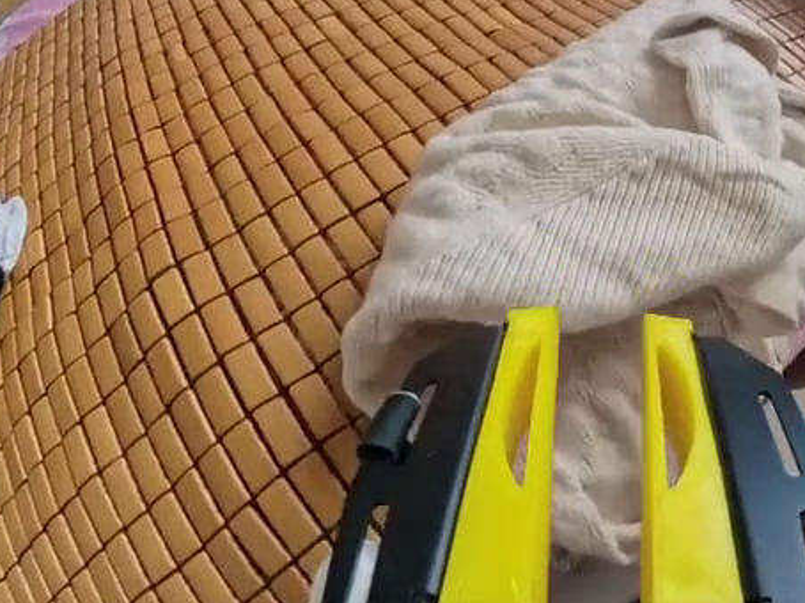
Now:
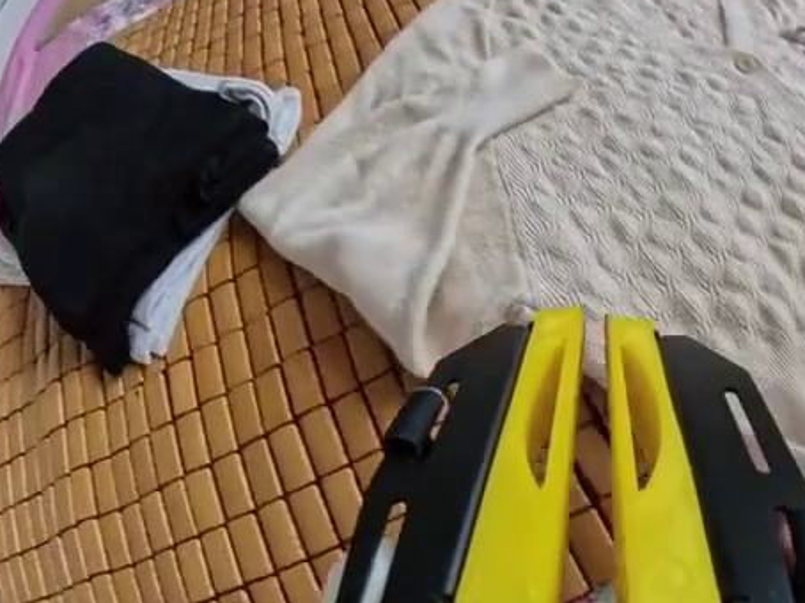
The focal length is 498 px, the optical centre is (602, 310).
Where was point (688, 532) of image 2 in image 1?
moved
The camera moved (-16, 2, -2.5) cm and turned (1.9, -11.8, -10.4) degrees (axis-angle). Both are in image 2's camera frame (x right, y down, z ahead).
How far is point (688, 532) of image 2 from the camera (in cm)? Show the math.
Match in image 1: it moved, so can't triangulate
Depth by eye ≈ 7.1 cm
